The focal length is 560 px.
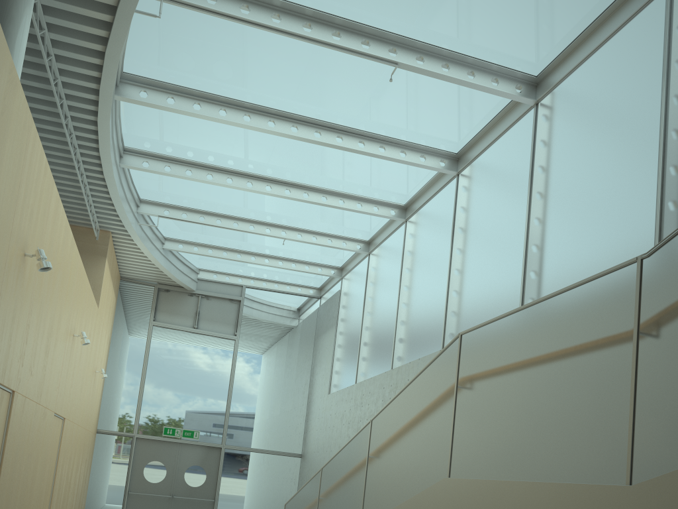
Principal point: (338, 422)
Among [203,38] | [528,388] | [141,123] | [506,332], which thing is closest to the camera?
[528,388]

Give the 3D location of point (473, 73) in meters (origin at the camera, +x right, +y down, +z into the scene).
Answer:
(1.44, -3.72, 6.01)

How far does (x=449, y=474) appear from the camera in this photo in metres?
3.80

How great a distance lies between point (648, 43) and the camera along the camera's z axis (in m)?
4.76

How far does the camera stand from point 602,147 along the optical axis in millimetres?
5130

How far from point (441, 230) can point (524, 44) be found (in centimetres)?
269

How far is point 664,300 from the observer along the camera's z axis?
2322 millimetres

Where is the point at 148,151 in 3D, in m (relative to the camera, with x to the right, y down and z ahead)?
(-2.74, -3.91, 8.10)

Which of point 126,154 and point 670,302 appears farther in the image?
point 126,154

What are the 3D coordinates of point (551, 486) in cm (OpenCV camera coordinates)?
(106, 32, 279)

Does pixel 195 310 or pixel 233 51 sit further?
pixel 195 310

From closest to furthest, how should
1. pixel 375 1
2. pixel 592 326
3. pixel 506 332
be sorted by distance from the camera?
pixel 592 326
pixel 506 332
pixel 375 1

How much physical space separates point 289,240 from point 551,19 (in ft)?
19.9

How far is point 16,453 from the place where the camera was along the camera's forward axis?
5448mm

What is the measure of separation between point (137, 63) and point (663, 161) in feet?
17.9

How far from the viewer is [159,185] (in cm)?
914

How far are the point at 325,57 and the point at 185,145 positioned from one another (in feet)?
9.11

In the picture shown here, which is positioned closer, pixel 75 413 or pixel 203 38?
pixel 203 38

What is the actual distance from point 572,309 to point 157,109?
5946mm

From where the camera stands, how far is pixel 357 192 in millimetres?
9026

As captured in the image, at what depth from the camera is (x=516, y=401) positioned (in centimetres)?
320

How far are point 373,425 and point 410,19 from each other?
3.92 metres

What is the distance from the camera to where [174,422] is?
12979mm
